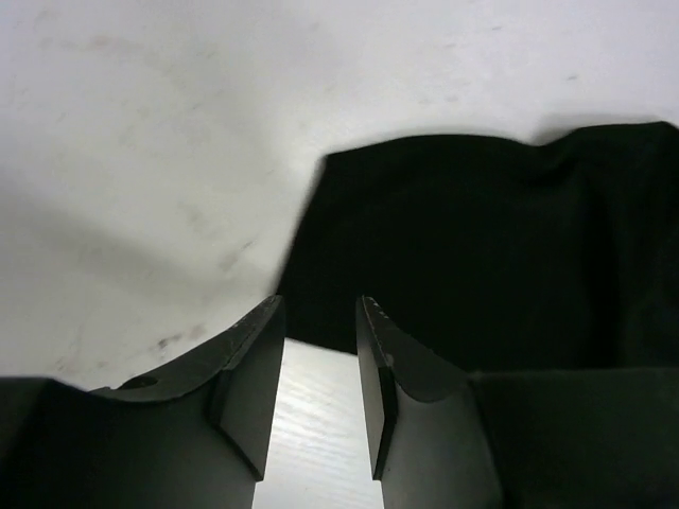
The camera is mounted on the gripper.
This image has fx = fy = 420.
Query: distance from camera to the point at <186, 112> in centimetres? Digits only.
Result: 16.5
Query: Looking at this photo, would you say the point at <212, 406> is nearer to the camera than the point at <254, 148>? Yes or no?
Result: Yes
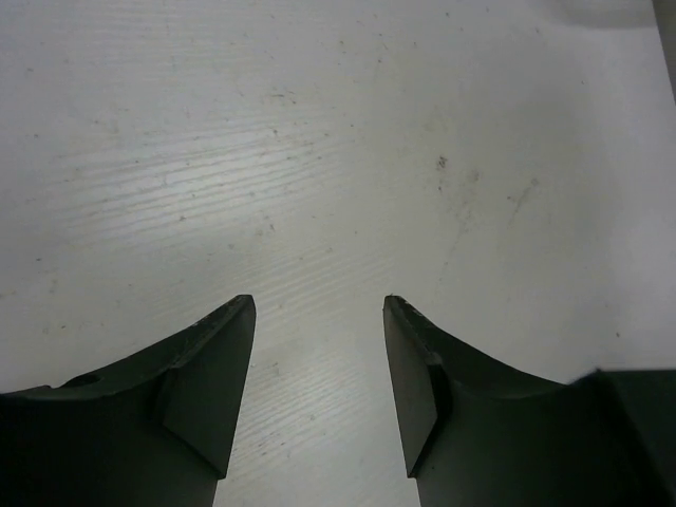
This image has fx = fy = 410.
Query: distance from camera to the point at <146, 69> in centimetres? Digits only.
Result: 18.7
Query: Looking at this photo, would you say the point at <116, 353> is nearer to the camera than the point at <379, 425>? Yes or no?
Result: Yes
